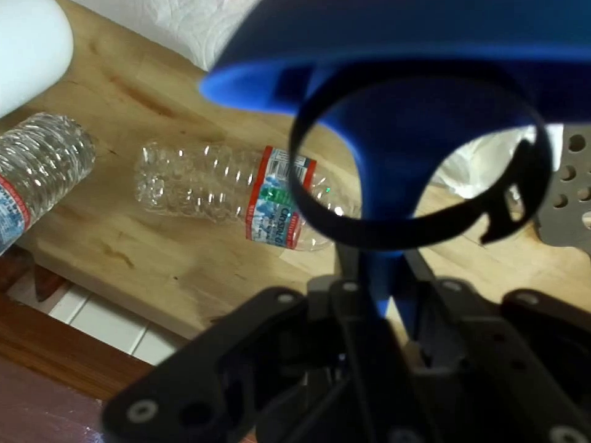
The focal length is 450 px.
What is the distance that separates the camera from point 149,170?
354 millimetres

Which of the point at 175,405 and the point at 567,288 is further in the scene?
the point at 567,288

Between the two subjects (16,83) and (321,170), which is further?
(321,170)

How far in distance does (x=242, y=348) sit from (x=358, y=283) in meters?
0.045

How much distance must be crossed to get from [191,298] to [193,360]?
40.9 cm

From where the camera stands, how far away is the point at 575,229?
13.87 inches

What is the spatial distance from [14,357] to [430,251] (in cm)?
33.9

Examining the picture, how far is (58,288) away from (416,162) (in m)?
0.495

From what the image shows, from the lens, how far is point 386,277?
155 mm

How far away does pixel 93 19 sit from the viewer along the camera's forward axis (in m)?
0.327

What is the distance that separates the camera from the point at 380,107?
0.111m

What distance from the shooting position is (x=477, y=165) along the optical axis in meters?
0.300

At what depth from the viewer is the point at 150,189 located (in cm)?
35.9

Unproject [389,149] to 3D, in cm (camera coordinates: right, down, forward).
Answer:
(2.6, -2.0, 12.4)

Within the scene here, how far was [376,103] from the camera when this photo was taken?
0.110m

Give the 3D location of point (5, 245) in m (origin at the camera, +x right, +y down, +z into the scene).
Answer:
(-0.198, 0.016, 0.306)

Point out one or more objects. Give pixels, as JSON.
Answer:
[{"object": "clear bottle", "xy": [275, 197]}, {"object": "black ring", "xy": [380, 239]}]

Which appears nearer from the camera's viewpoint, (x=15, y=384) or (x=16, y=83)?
(x=16, y=83)
